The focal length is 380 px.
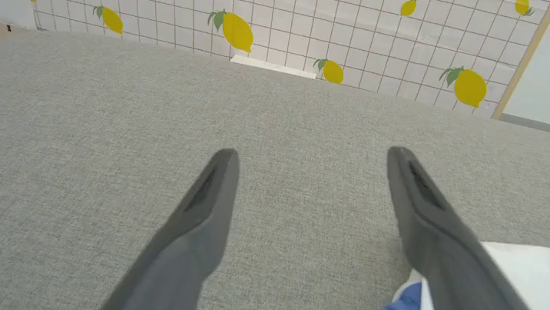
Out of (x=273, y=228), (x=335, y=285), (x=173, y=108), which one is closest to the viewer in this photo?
(x=335, y=285)

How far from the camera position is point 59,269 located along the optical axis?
0.708 feet

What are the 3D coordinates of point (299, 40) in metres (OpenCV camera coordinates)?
(0.063, -0.290, 0.936)

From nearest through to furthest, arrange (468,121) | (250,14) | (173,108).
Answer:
(173,108), (468,121), (250,14)

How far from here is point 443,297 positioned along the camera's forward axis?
0.276 feet

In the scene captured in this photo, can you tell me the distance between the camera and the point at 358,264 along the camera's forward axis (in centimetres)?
23.6

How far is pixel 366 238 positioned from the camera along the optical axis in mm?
252

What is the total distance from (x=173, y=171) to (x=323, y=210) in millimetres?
113

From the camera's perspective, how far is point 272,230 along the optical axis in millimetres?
250

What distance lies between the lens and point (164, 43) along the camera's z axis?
40.64 inches

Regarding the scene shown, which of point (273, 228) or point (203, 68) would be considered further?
point (203, 68)

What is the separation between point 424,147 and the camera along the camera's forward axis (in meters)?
0.352

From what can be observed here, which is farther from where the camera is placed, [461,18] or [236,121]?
[461,18]

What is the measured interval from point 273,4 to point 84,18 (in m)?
0.540

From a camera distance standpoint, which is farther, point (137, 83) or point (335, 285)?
point (137, 83)

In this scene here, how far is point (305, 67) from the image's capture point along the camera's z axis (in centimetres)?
97.0

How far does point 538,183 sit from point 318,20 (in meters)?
0.684

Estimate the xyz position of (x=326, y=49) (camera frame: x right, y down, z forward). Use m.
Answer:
(0.131, -0.267, 0.935)

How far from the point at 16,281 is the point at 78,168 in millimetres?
91

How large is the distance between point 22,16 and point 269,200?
116.4 cm

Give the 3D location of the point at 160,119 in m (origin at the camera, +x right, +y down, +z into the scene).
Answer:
(-0.100, -0.031, 0.335)

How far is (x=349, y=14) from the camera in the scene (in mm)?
871

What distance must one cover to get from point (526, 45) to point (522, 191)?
683mm
